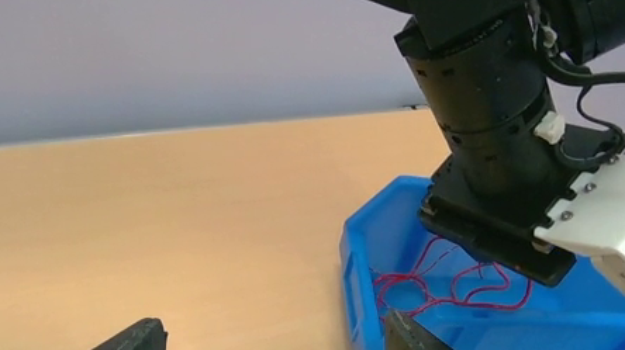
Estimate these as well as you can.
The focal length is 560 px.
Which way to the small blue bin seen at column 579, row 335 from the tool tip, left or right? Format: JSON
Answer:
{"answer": "right"}
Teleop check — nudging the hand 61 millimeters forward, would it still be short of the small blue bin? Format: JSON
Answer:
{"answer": true}
